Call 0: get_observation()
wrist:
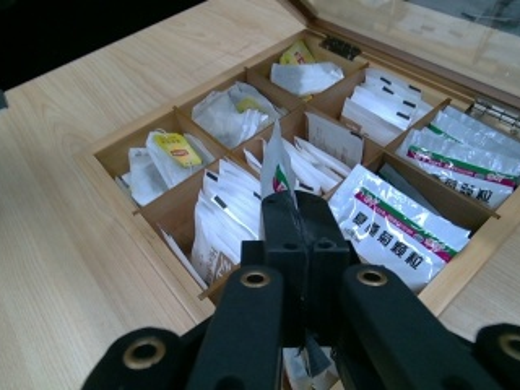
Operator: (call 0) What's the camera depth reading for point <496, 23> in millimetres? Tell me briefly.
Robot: The depth is 185 mm.
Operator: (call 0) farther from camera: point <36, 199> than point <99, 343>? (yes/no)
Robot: yes
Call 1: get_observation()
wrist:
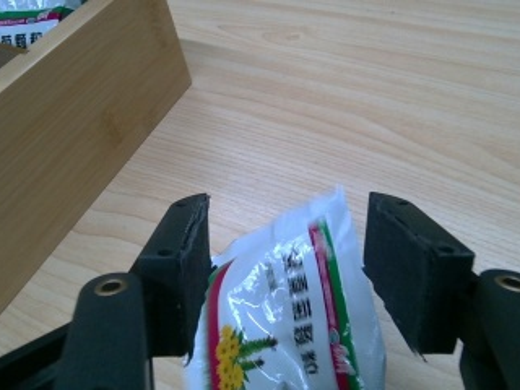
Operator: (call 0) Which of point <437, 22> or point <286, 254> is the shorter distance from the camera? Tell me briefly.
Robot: I'd say point <286, 254>.
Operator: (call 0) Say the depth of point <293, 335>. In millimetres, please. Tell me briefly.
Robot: 82 mm, roughly.
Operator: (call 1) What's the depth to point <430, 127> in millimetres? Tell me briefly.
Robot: Somewhere near 195 mm.
